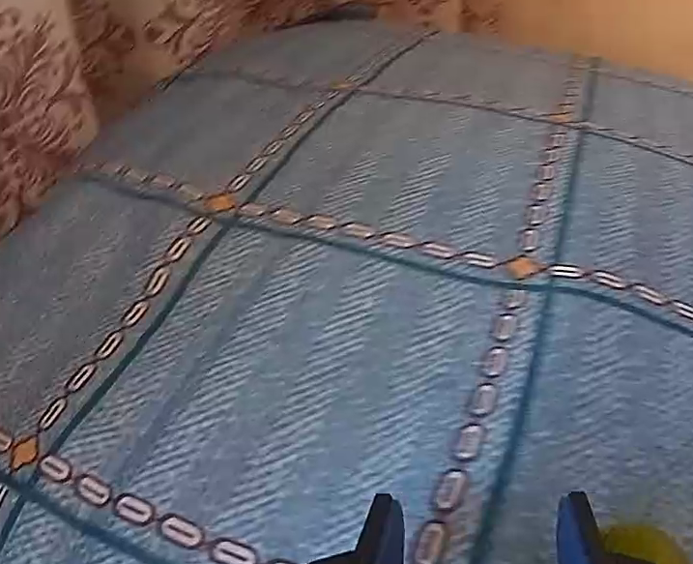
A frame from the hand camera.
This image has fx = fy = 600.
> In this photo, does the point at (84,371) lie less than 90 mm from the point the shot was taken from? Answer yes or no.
No
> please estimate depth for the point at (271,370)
Roughly 183 mm
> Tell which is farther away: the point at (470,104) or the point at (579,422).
The point at (470,104)
